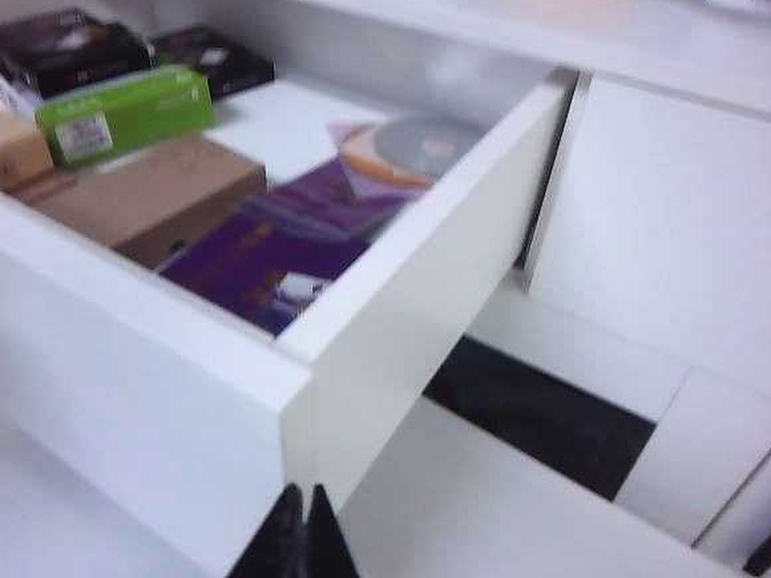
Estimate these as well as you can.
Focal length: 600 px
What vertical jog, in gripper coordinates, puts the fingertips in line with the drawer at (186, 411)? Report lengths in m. Down by 0.08 m
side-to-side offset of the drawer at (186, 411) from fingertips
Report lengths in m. Left by 0.05 m
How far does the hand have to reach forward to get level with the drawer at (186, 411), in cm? Approximately 9 cm
